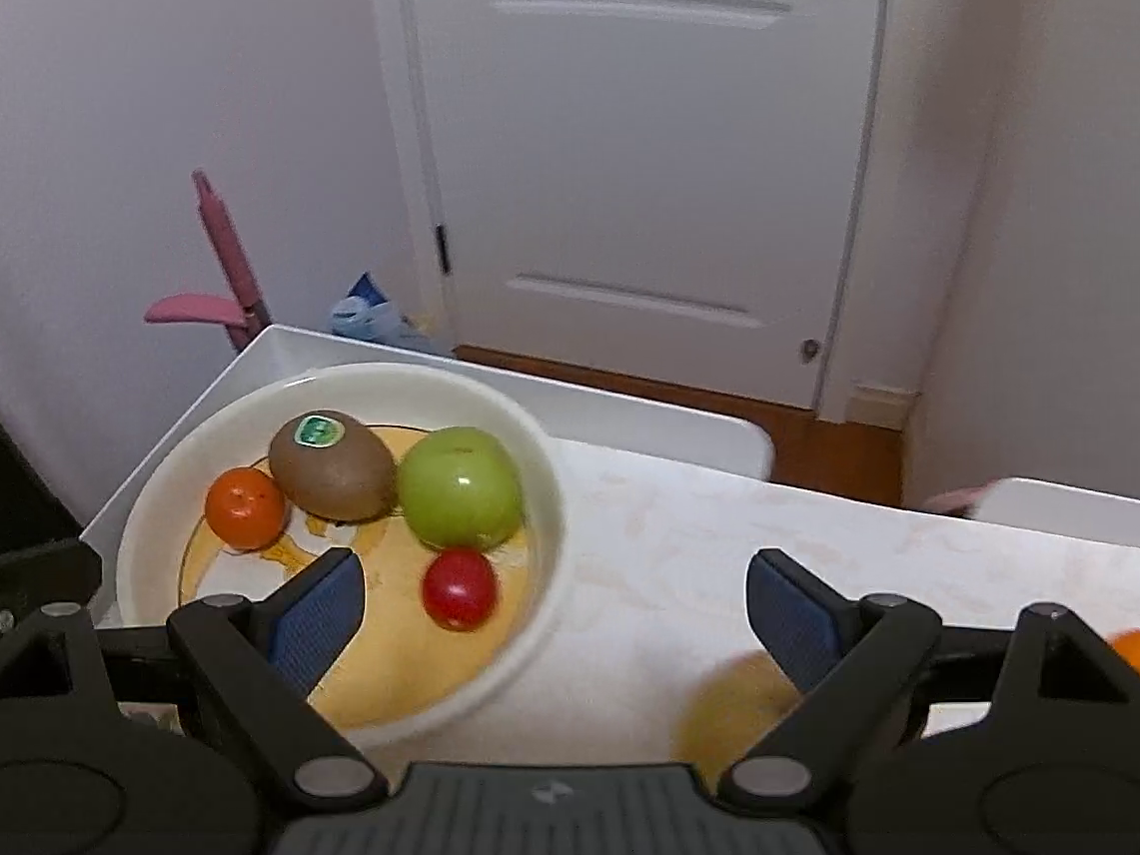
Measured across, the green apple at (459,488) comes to 0.050 m.
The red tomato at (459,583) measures 0.029 m across.
